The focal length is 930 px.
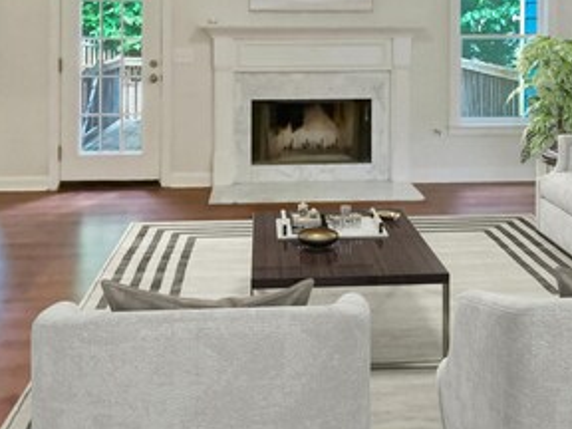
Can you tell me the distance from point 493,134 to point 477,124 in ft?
0.54

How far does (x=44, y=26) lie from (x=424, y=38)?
3.22 m

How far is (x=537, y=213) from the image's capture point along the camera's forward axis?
6244 millimetres

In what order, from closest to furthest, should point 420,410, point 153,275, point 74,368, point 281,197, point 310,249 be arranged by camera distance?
point 74,368 < point 420,410 < point 310,249 < point 153,275 < point 281,197

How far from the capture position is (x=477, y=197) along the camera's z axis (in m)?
7.38

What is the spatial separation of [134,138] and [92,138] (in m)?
0.35

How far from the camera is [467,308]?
82.3 inches

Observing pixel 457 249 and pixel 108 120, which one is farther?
pixel 108 120

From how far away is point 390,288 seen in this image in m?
4.73

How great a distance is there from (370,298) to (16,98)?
14.6 ft

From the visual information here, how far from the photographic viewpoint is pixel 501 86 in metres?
8.16

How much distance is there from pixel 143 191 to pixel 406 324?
13.3ft

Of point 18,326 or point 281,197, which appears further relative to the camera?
point 281,197

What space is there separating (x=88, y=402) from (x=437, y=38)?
6.71 m

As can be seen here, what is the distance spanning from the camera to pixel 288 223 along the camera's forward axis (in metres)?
4.43

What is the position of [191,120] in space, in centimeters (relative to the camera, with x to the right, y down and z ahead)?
(-81, -81, 796)

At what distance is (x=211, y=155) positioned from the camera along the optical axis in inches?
315

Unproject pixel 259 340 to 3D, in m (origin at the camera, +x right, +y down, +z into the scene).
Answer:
(-0.05, 0.23, 1.74)

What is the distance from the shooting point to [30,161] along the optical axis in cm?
793

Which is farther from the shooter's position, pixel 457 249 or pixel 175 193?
pixel 175 193

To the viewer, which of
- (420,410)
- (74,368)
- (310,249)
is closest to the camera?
(74,368)

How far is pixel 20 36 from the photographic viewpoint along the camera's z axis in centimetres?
780

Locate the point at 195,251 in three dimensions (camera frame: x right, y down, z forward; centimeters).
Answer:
(-54, 22, 563)
